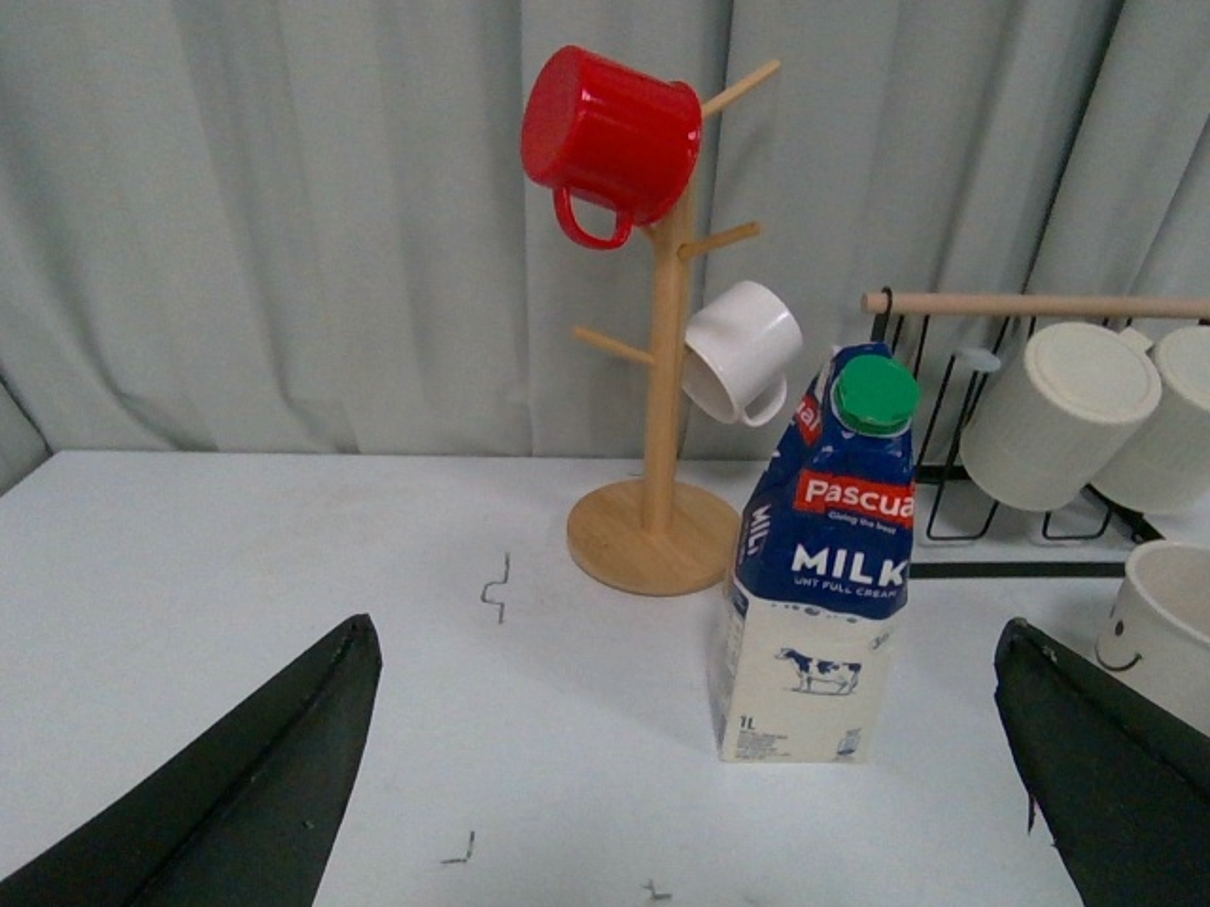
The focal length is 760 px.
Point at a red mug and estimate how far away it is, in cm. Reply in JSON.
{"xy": [611, 133], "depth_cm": 35.4}
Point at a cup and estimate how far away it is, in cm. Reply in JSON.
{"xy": [742, 341], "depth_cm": 46.7}
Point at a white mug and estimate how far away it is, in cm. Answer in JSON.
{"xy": [1078, 392], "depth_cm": 42.0}
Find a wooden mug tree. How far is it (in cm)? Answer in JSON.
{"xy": [653, 533], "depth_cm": 52.9}
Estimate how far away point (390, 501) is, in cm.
58.0
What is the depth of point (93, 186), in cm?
49.0
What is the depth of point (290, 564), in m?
0.514
